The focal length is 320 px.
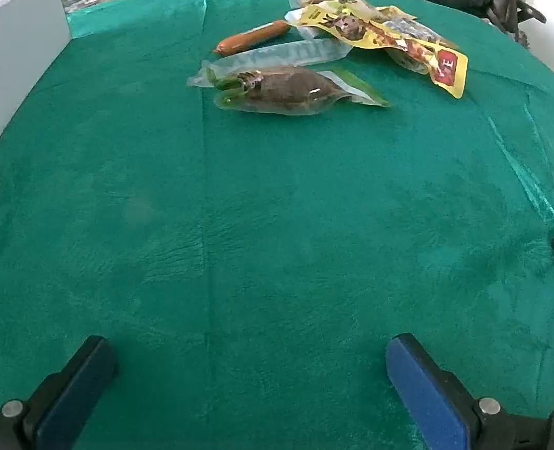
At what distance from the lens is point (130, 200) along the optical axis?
14.7 centimetres

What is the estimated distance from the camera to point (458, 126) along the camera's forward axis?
209mm

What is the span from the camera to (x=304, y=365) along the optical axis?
0.11 meters

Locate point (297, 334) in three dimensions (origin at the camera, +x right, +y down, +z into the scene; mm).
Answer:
(8, 40, 114)

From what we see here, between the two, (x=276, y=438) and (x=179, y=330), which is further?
(x=179, y=330)

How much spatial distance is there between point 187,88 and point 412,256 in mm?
184

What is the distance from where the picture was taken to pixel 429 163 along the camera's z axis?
0.18m

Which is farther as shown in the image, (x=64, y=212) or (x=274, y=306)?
(x=64, y=212)

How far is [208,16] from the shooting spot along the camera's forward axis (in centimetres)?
32.1

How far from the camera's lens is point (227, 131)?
181mm

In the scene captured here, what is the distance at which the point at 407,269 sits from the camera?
13.4cm

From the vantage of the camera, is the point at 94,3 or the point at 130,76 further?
the point at 94,3

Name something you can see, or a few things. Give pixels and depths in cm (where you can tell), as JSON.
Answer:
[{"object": "long clear sleeve", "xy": [286, 54]}, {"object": "yellow packets", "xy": [395, 36], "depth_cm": 24.0}, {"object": "green cloth", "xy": [245, 227], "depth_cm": 14.1}, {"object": "orange sausage stick", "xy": [253, 36], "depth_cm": 24.8}]

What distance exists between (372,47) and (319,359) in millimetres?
247

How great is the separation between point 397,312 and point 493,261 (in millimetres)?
69

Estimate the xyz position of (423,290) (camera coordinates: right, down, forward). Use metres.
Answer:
(0.065, 0.028, 0.128)

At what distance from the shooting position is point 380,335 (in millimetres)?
116
